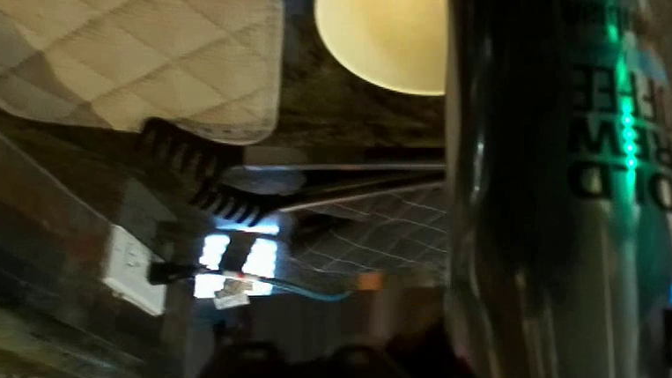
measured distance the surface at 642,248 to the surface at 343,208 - 18.5 inches
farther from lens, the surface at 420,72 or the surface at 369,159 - the surface at 369,159
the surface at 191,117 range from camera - 20.3 inches
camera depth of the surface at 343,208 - 22.7 inches
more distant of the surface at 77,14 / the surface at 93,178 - the surface at 93,178
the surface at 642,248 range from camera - 4.3 inches
